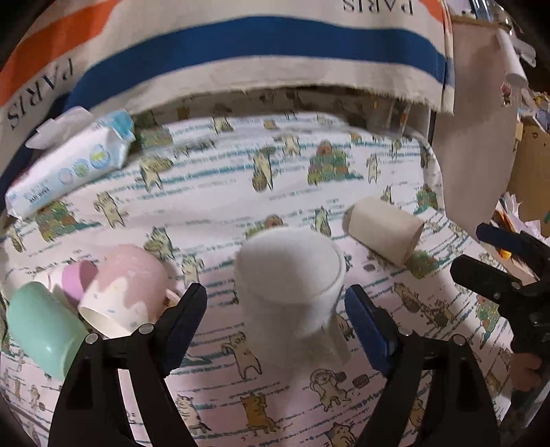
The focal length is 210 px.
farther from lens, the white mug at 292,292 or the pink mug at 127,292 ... the pink mug
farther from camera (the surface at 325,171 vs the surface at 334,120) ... the surface at 334,120
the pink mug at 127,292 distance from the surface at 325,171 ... 286 mm
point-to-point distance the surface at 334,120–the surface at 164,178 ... 320 mm
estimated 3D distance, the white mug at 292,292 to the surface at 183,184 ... 179 mm
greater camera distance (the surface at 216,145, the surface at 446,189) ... the surface at 446,189
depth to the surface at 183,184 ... 221 mm
